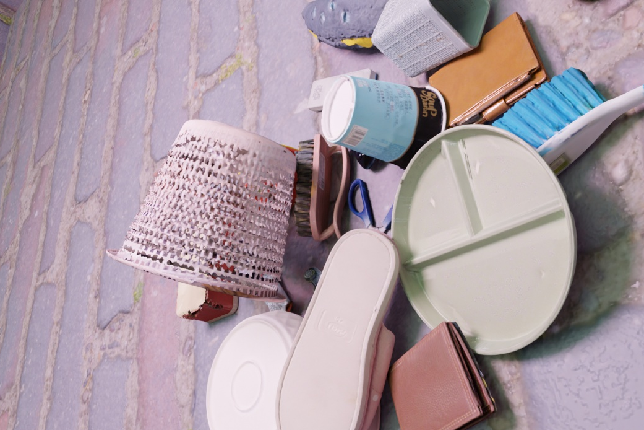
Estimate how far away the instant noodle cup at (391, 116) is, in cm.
68.0
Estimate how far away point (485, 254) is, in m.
0.558
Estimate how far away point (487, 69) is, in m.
0.649
